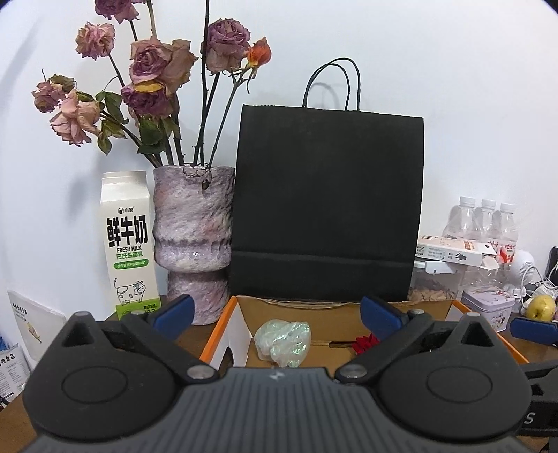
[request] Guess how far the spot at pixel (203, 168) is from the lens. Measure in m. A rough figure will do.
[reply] 0.32
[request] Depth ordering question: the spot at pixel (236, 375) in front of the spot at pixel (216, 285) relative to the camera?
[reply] yes
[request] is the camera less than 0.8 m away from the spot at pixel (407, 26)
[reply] yes
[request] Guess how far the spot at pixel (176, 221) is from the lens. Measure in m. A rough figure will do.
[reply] 0.33
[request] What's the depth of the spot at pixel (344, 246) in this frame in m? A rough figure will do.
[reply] 0.34
